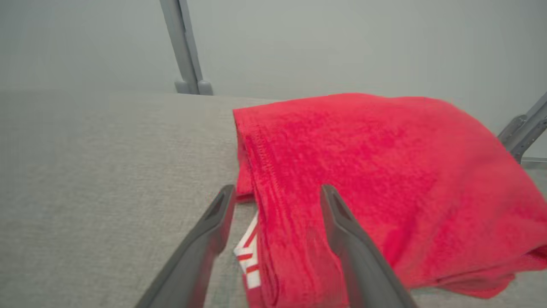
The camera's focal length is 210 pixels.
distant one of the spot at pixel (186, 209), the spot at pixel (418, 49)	The spot at pixel (418, 49)
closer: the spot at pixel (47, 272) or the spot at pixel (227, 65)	The spot at pixel (47, 272)
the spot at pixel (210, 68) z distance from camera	60 cm
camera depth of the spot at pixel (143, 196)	18 cm
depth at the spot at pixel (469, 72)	53 cm
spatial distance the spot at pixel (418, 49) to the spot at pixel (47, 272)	73 cm
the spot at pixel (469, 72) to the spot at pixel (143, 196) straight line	77 cm
